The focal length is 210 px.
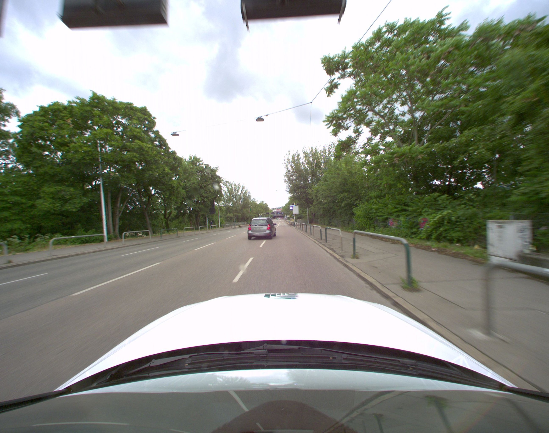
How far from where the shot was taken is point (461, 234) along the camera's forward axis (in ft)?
26.9

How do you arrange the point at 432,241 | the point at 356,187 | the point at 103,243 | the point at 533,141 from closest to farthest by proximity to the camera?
the point at 533,141, the point at 432,241, the point at 103,243, the point at 356,187

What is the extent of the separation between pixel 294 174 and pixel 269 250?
1409 inches

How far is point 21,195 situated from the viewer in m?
16.1

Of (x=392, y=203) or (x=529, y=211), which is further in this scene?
(x=392, y=203)

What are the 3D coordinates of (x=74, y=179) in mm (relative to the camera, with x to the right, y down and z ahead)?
(-17970, -3111, 18092)

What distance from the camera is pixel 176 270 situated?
6.14 metres

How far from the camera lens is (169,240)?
707 inches

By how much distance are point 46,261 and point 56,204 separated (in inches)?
348

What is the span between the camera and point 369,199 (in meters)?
17.6

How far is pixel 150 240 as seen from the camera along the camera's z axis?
17.2m

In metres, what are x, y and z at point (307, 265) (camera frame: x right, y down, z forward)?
(0.92, 1.57, 6.49)

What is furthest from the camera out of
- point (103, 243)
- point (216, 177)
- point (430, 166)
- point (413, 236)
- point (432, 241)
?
point (216, 177)

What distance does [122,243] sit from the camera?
15739 mm

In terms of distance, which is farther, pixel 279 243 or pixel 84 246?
pixel 84 246

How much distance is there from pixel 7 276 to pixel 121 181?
458 inches

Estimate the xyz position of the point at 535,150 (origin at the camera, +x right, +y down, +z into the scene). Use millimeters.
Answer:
(6907, -1710, 5510)

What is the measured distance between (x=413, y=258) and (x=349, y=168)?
635 inches

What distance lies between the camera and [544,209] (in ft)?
18.4

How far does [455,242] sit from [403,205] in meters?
4.16

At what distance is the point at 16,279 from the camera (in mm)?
5994

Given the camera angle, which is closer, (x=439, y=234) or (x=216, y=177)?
(x=439, y=234)

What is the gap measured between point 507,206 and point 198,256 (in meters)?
11.5
